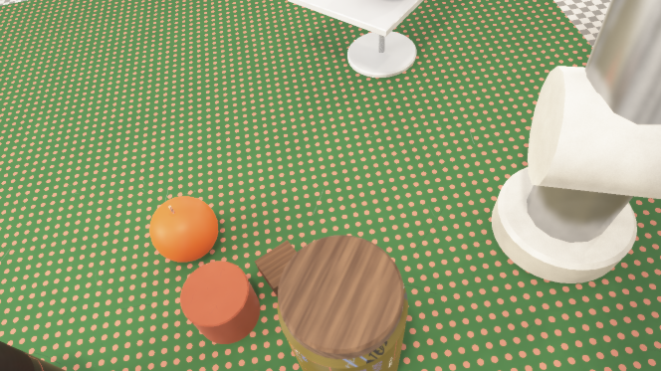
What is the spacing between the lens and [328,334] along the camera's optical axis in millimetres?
251

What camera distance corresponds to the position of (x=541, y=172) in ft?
1.097

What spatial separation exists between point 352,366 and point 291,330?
0.042 m

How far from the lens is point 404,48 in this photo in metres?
0.610

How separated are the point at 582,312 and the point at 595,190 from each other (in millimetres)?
129

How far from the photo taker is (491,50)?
605 mm

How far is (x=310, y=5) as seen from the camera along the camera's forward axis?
1.626 ft

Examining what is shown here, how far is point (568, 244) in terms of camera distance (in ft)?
1.297

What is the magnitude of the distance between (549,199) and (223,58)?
0.467 m

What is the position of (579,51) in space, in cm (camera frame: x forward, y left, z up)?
(59.0, -31.2, 16.8)

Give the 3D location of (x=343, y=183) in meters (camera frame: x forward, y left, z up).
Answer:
(0.495, -0.014, 0.002)

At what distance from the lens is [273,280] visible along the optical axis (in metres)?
0.409

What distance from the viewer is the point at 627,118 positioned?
0.964ft

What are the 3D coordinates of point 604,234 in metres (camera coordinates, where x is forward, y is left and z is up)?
(0.398, -0.235, -0.043)

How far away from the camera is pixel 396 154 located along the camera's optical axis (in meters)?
0.513
